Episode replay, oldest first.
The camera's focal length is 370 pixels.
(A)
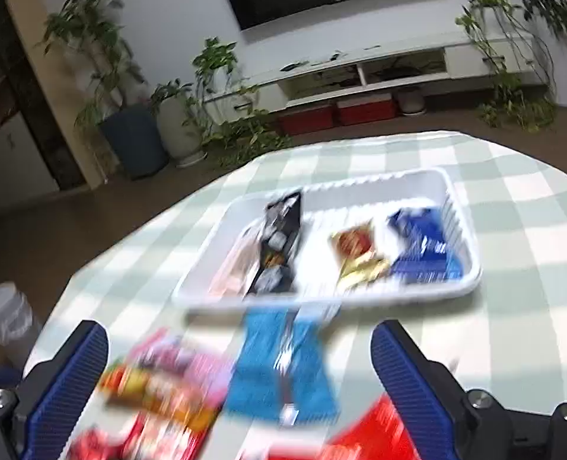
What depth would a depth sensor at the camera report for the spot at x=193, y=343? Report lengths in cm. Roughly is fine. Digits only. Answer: 31
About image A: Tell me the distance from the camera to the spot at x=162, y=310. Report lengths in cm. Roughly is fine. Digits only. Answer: 36
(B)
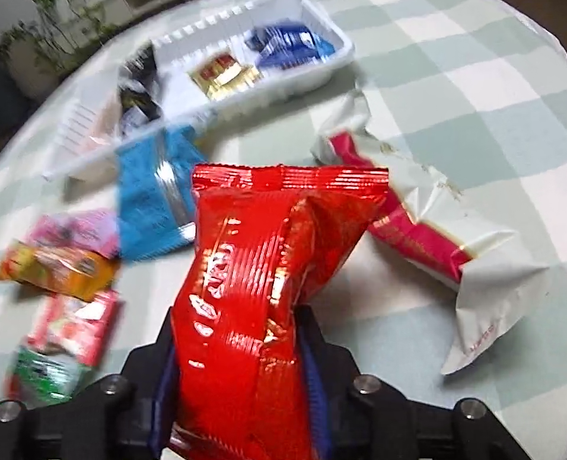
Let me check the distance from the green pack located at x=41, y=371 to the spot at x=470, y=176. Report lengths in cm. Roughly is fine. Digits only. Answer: 25
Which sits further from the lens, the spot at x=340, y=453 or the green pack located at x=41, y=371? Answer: green pack located at x=41, y=371
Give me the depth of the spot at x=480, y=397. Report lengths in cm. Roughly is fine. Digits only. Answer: 11
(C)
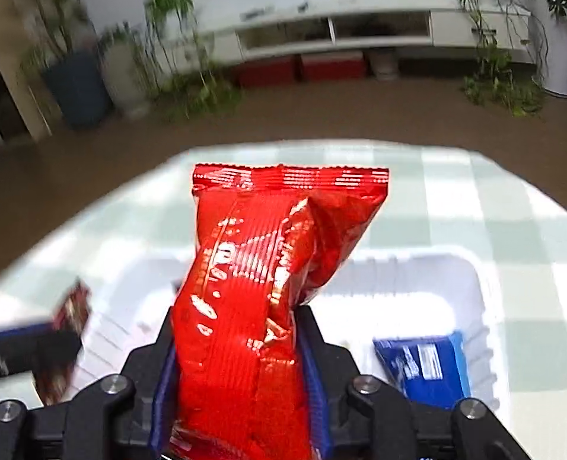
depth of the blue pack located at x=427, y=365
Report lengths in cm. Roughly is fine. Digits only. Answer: 18
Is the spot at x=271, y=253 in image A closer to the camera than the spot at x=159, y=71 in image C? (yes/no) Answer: yes
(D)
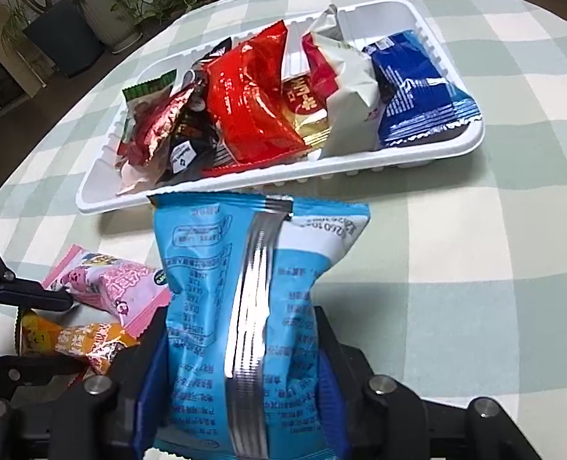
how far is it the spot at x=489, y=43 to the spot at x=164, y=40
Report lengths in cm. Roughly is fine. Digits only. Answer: 40
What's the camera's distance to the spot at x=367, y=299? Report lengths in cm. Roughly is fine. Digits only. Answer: 16
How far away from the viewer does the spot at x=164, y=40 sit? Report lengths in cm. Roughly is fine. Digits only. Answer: 43
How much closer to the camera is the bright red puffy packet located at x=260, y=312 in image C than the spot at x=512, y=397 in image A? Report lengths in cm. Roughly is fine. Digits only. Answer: 9
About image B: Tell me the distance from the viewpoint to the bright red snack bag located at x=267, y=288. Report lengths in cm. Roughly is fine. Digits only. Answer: 9
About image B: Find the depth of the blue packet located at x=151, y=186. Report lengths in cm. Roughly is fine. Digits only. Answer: 19
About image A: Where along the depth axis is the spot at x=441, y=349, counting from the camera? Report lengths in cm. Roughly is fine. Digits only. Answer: 23
